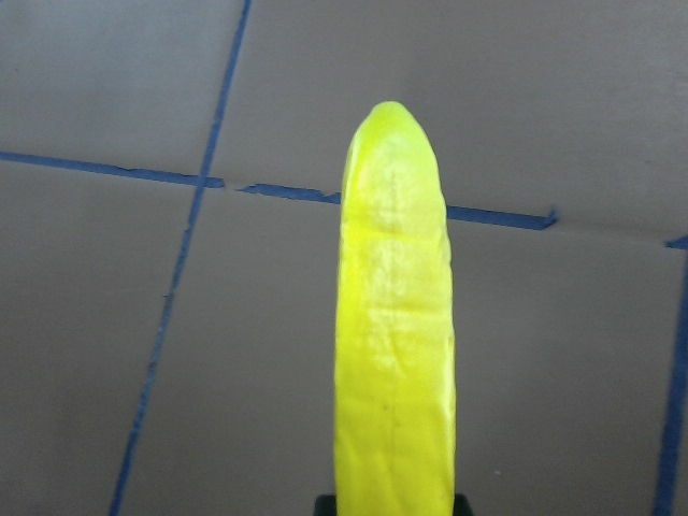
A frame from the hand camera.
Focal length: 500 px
[INFO] point (565, 184) depth estimate (cm): 35
[INFO] point (290, 170)/point (397, 158) closer to camera: point (397, 158)
[INFO] which farther point (38, 433) or point (47, 116): point (47, 116)
[INFO] point (145, 234) camera range (cm): 48
[INFO] point (489, 280) depth value (cm): 36
